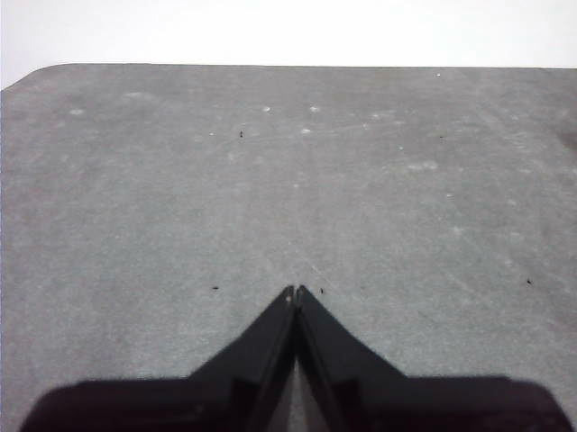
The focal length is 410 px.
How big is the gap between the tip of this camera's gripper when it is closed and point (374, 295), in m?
0.153

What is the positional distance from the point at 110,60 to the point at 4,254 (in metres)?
0.488

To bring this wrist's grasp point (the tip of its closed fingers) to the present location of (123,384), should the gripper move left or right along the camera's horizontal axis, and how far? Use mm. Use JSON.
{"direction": "left", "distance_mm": 24}

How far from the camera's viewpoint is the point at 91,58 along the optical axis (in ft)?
2.230

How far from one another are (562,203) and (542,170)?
61 millimetres

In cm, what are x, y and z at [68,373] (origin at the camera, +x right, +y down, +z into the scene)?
(-12.2, 8.5, 22.2)

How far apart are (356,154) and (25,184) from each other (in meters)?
0.320

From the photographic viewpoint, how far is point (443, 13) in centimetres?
65.8

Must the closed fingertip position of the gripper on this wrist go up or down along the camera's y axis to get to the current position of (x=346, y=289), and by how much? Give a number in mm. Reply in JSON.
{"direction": "down", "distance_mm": 23}

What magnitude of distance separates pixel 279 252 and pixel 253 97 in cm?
33.0

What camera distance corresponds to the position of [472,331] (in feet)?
0.828

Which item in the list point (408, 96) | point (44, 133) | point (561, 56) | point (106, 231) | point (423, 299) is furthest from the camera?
point (561, 56)

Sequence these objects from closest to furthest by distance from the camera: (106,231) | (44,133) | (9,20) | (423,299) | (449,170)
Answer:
(423,299)
(106,231)
(449,170)
(44,133)
(9,20)

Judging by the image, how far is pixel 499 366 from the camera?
9.18 inches

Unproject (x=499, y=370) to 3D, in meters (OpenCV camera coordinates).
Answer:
(0.114, 0.087, 0.231)

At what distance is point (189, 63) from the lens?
0.689m

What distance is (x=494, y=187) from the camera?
1.279 ft

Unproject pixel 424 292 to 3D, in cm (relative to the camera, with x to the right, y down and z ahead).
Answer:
(8.7, 5.2, 27.8)

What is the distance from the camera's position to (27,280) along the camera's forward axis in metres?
0.277

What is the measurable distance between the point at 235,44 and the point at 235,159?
0.338m

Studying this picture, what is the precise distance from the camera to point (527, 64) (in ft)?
2.332

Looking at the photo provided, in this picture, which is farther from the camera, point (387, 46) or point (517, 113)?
point (387, 46)

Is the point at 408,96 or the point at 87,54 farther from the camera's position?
the point at 87,54

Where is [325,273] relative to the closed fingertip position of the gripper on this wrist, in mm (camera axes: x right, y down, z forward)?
(22, 13, 157)

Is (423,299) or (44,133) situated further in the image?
(44,133)

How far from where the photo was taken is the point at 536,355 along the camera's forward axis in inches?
9.45

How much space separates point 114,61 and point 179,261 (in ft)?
1.738
